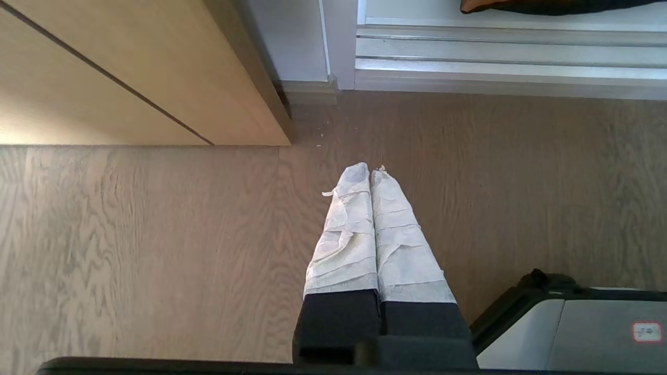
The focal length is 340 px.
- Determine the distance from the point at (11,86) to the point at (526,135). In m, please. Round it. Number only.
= 0.82
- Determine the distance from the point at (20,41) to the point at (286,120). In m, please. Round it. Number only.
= 0.35
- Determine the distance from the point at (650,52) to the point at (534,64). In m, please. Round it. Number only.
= 0.21
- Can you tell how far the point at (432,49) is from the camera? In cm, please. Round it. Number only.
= 62
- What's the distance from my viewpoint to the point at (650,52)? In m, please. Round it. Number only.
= 0.61
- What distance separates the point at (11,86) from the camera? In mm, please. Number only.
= 404
